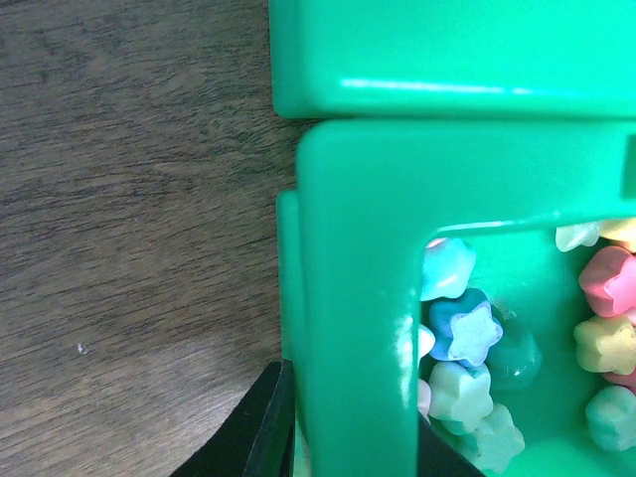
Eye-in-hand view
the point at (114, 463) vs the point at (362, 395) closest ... The point at (362, 395)
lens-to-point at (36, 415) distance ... 3.9 inches
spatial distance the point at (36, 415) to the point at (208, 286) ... 2.1 inches
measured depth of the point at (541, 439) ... 5.7 inches
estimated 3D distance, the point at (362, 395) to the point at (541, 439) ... 4.7 inches
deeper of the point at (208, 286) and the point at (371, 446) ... The point at (208, 286)
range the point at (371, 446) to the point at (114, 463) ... 3.2 inches
